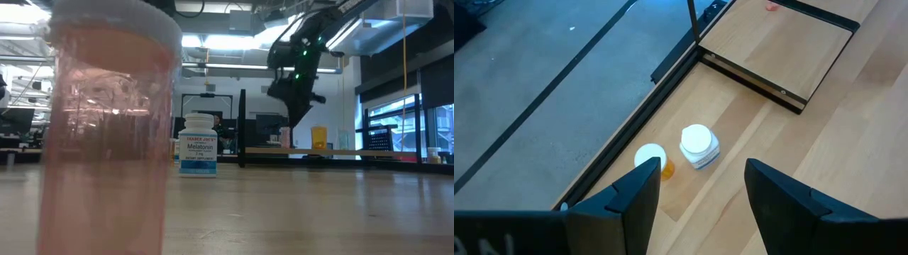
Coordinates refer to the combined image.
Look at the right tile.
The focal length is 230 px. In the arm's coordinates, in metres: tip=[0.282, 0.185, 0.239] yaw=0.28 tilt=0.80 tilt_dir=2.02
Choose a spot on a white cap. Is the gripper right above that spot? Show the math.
White cap: pixel (698, 147)
Where the gripper would land: (719, 213)
Offset right in the picture ≈ -0.020 m
Offset up in the picture ≈ 0.072 m
Picture right, in the arm's axes = (cos(yaw), sin(yaw)) = (cos(0.28), sin(0.28)) = (0.961, 0.276)
Picture up, in the arm's axes = (-sin(yaw), cos(yaw)) = (-0.276, 0.961)
Move = offset right × picture right + offset up × picture up = -0.020 × (0.961, 0.276) + 0.072 × (-0.276, 0.961) = (-0.039, 0.064) m
Target = tip + move = (0.282, 0.185) + (-0.039, 0.064) = (0.243, 0.249) m
Distance to move = √((-0.039)² + 0.064²) = 0.075 m
Lined up (within 0.02 m)? 0.075 ≥ 0.02, so no
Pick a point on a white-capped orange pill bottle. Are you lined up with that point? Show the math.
White-capped orange pill bottle: pixel (645, 152)
Where the gripper would land: (719, 213)
Offset right in the picture ≈ -0.093 m
Offset up in the picture ≈ 0.077 m
Picture right, in the arm's axes = (cos(yaw), sin(yaw)) = (cos(0.28), sin(0.28)) = (0.961, 0.276)
Picture up, in the arm's axes = (-sin(yaw), cos(yaw)) = (-0.276, 0.961)
Move = offset right × picture right + offset up × picture up = -0.093 × (0.961, 0.276) + 0.077 × (-0.276, 0.961) = (-0.111, 0.048) m
Target = tip + move = (0.282, 0.185) + (-0.111, 0.048) = (0.171, 0.233) m
Distance to move = √((-0.111)² + 0.048²) = 0.121 m
Lined up (within 0.02 m)? 0.121 ≥ 0.02, so no
